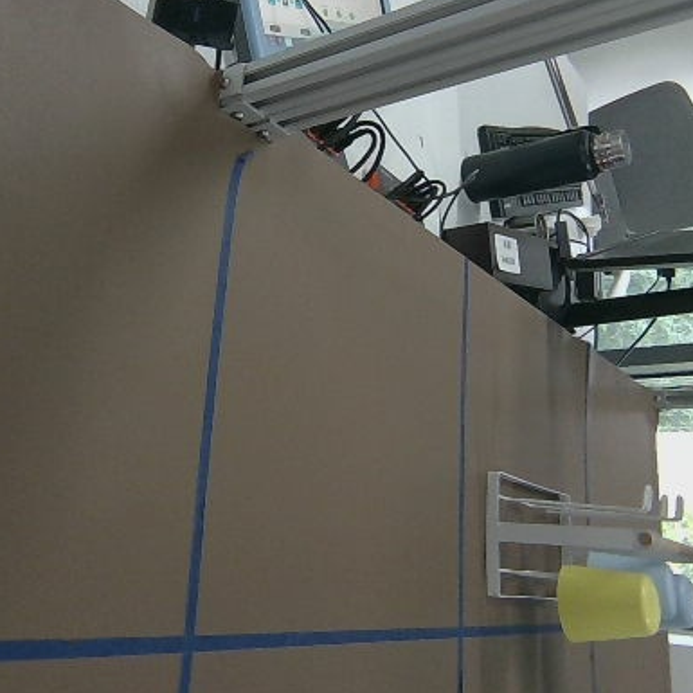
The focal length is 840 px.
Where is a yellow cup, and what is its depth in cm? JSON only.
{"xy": [605, 603], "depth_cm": 82.2}
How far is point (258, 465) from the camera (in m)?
0.61
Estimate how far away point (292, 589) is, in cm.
62.9
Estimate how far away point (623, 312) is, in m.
1.37
